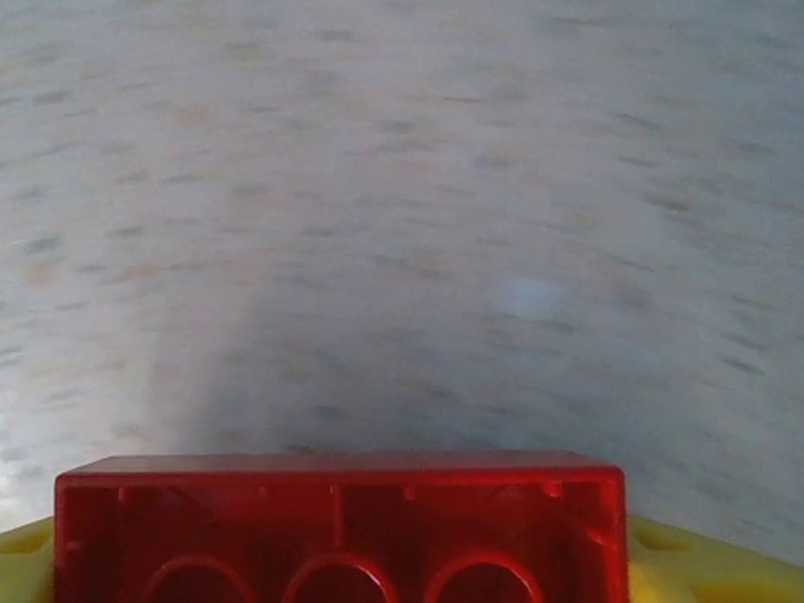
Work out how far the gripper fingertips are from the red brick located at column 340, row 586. roughly 1.6 centimeters
